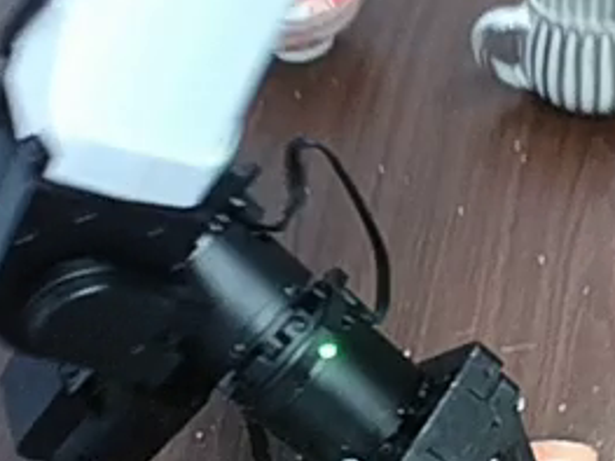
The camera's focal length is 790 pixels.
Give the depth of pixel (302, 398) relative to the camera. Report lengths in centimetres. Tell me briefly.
The depth of pixel (302, 398) is 26.4 centimetres.
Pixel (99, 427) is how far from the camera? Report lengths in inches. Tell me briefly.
The distance between the lens and pixel (99, 427) is 11.1 inches.
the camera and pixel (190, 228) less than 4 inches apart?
no
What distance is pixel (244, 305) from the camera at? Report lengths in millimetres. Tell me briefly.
Pixel (244, 305) sits 262 millimetres from the camera.
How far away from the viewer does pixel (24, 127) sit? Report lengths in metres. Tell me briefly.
Pixel (24, 127) has a depth from the camera of 0.200 metres.
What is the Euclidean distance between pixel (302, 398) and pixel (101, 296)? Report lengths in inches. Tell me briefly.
Going straight from pixel (302, 398) to pixel (101, 296) covers 3.4 inches.
